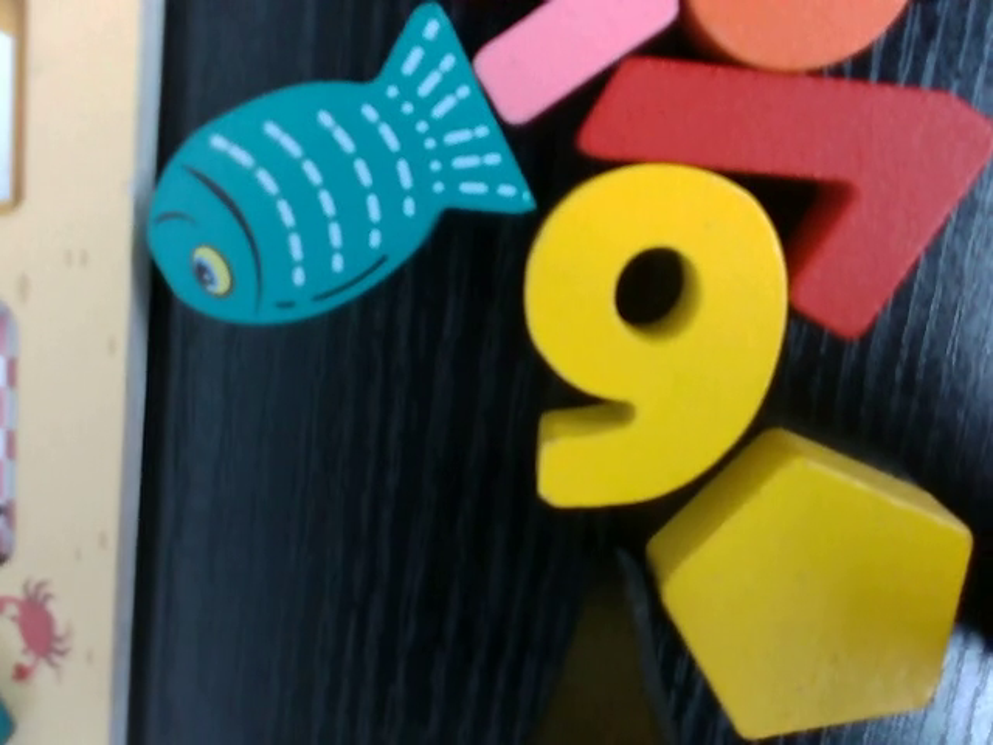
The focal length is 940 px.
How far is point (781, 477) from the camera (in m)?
0.104
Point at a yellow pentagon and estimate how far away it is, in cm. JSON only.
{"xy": [807, 599], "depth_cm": 10.7}
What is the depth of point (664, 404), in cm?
9.9
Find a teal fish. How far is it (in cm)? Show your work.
Location: (309, 202)
Endpoints: (158, 268), (488, 102)
Apparent size = √((488 - 158)² + (268 - 102)²) = 369 px
Real size ≈ 3.9 cm
Depth = focal length × real size / apparent size = 940 × 3.9 / 369 = 9.9 cm
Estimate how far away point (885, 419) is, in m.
0.112
